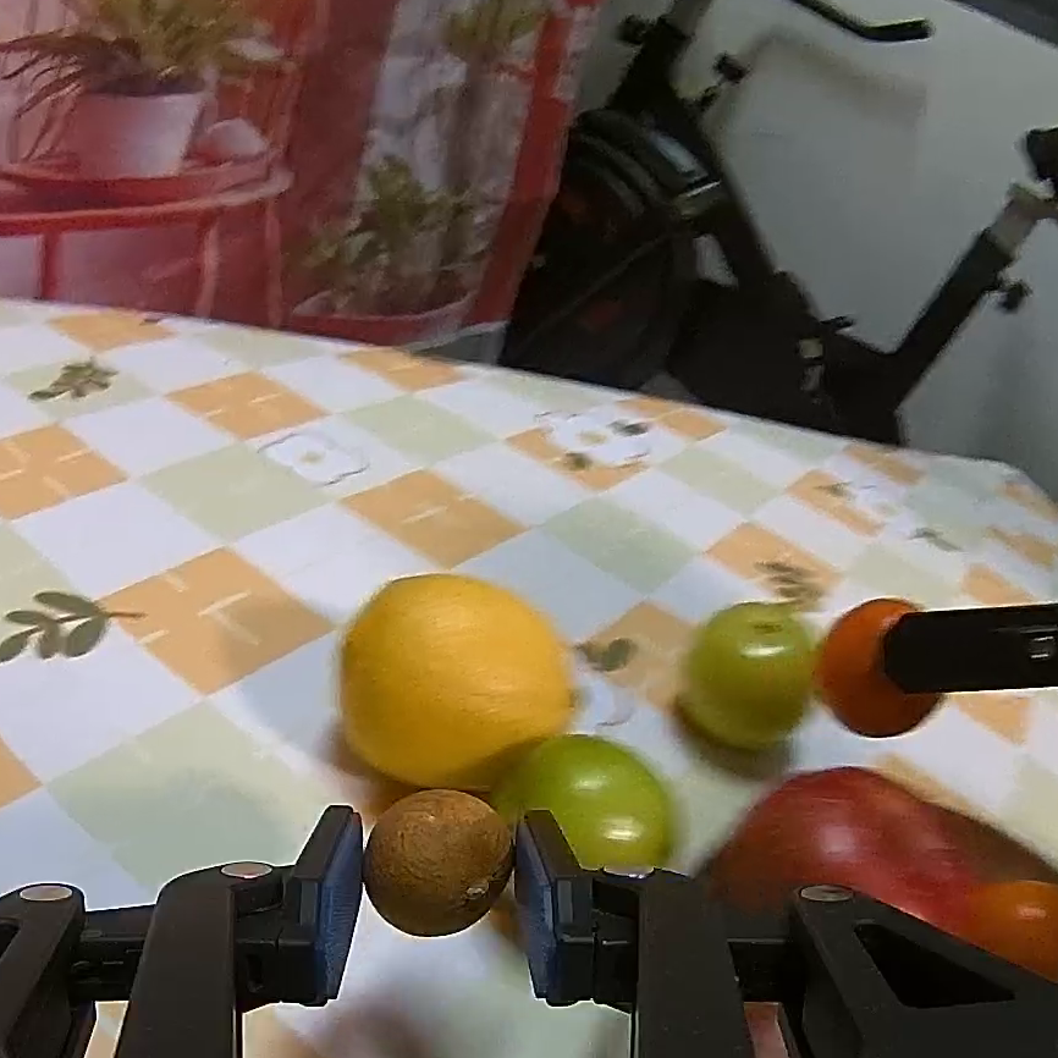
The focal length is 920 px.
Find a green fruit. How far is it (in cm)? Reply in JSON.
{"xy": [604, 794], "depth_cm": 20.7}
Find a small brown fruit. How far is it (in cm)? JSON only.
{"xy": [440, 849], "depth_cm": 14.3}
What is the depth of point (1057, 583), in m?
0.472
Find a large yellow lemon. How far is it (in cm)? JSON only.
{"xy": [453, 673], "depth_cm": 22.3}
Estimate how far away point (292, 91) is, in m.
0.869
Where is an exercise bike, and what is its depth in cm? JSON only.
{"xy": [617, 304], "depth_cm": 138.9}
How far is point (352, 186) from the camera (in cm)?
101.9
